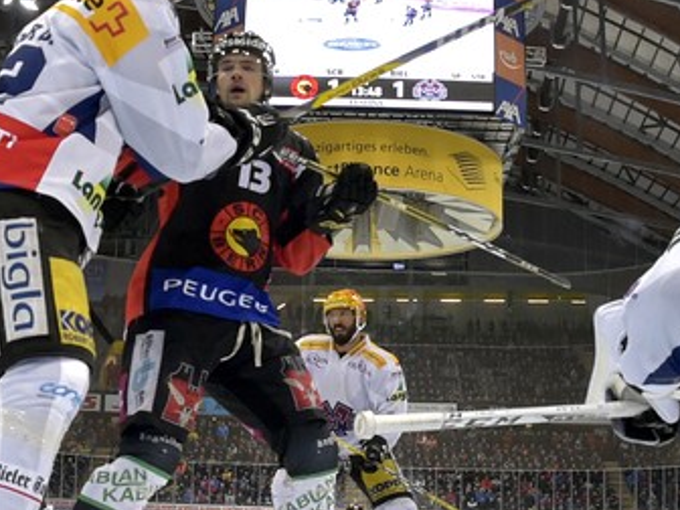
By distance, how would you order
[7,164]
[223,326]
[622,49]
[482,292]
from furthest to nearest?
[482,292] > [622,49] > [223,326] > [7,164]

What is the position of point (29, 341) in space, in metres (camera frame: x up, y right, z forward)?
(-0.19, -0.68, 2.73)

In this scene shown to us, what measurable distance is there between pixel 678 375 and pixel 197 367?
6.07ft

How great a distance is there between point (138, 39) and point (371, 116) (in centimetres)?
1085

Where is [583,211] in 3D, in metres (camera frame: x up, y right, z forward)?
(1.28, 7.17, 35.27)

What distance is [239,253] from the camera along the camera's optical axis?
396cm

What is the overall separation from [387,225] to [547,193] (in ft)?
77.9

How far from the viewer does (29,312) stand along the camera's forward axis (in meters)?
2.76

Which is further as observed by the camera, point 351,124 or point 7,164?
point 351,124

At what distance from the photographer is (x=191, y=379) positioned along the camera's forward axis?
3.77 meters

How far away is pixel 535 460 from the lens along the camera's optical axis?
30083 millimetres

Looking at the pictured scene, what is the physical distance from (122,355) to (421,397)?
3068 centimetres

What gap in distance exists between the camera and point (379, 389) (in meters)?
6.54

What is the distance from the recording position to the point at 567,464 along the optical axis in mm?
29841

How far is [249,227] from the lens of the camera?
4.02 meters

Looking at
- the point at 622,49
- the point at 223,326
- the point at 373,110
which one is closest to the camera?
the point at 223,326

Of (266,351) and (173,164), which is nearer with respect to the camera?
(173,164)

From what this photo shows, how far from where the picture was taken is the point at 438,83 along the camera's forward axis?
531 inches

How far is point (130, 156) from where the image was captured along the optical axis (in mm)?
3319

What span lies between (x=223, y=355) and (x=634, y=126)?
2791 cm

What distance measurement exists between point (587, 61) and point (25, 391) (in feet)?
85.7

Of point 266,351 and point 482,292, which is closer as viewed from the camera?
point 266,351

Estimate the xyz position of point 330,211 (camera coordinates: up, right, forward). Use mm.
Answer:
(147, -27, 4191)
